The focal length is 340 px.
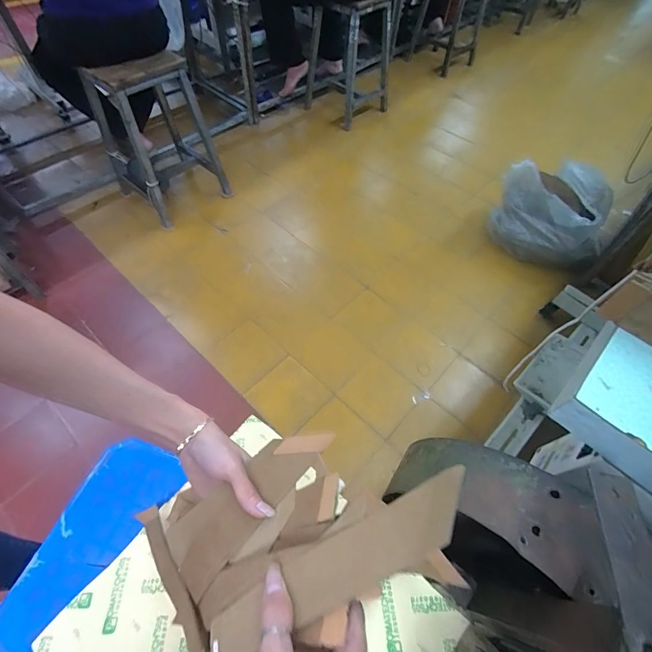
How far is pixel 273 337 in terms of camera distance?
1146mm

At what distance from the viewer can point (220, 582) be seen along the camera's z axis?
1.017 ft

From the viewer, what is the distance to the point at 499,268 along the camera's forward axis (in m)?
1.287

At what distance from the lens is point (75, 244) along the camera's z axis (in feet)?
4.291

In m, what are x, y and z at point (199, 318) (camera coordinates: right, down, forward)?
(-0.436, -0.025, 1.189)

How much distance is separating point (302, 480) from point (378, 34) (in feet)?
7.067

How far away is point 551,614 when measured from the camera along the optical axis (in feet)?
0.783

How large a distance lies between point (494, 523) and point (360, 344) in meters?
0.875

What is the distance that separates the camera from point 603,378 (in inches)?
10.67

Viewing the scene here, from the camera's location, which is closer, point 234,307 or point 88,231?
point 234,307

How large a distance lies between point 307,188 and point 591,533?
5.120 feet

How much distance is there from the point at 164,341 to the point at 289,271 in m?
0.498

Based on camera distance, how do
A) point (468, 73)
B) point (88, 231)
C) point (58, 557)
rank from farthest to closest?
point (468, 73)
point (88, 231)
point (58, 557)

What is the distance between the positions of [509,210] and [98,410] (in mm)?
1341

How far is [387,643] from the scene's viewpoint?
14.48 inches

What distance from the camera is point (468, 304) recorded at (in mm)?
1214

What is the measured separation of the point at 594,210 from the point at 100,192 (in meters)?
1.832

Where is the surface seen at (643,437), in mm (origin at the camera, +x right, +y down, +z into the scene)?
(224, 79, 243)

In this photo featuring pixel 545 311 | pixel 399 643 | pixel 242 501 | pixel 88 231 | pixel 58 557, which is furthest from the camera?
pixel 88 231

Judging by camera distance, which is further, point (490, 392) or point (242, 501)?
point (490, 392)

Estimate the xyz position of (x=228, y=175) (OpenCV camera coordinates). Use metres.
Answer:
(-0.438, -0.678, 1.548)

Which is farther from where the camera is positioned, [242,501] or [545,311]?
[545,311]

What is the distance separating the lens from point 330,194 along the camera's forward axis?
158.2 centimetres
